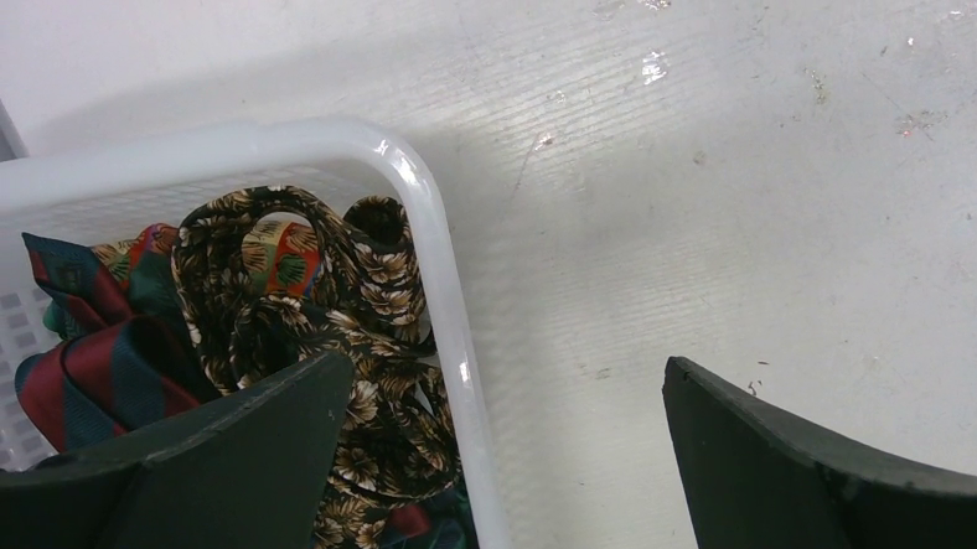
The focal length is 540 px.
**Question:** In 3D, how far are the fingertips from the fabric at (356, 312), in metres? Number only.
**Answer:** 0.123

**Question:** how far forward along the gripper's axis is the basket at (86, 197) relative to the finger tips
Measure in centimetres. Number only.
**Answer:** 7.9

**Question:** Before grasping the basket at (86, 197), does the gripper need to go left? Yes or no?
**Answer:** yes

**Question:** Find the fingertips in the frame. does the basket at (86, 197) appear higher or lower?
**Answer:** higher

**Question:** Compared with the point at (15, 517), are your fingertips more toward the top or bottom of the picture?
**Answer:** top

